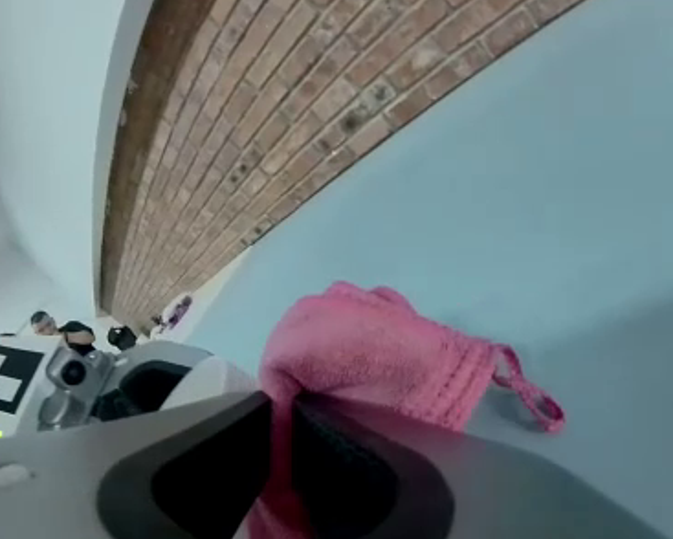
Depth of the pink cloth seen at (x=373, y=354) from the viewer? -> I'd say 4.1 in.
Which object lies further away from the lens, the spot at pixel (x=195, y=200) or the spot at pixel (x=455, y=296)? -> The spot at pixel (x=195, y=200) is farther.
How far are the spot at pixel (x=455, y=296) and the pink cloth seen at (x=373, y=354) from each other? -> That's roughly 6.1 in.
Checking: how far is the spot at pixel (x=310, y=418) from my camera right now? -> That's 3.5 in.
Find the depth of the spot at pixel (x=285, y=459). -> It's about 3.8 in away.
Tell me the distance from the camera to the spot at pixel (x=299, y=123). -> Somewhere near 24.4 in.
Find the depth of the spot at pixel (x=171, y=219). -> Maybe 40.4 in.
